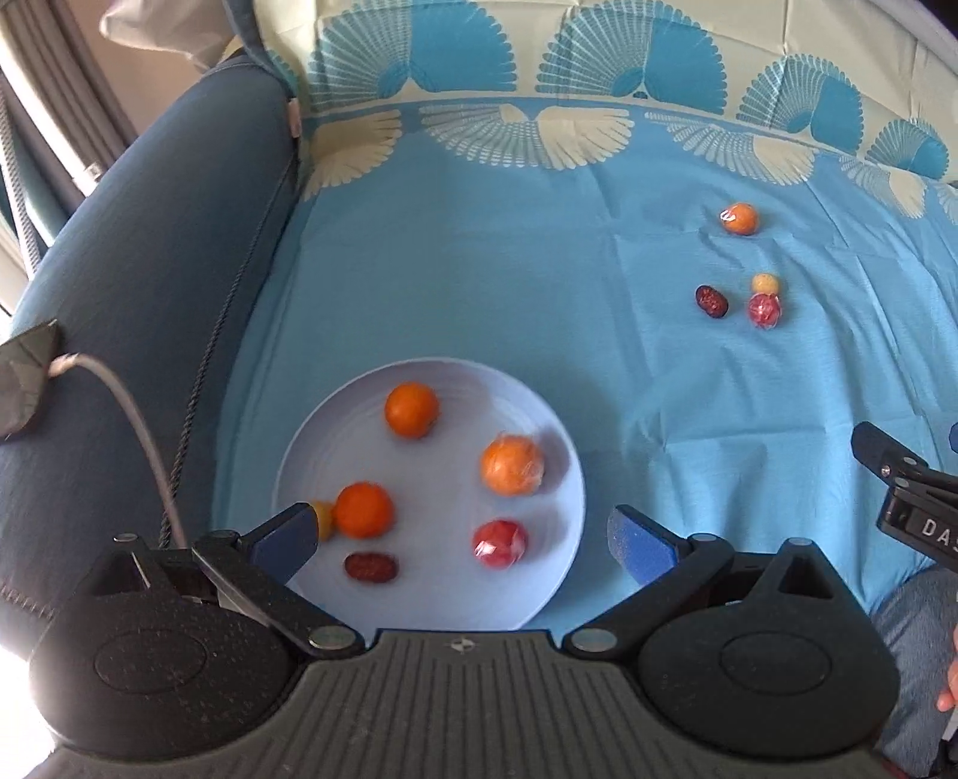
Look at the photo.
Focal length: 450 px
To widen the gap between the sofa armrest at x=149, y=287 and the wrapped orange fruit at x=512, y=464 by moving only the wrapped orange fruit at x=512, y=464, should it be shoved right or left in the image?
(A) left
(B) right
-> (B) right
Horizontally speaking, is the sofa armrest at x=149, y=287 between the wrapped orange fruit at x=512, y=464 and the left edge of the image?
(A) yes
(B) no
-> (A) yes
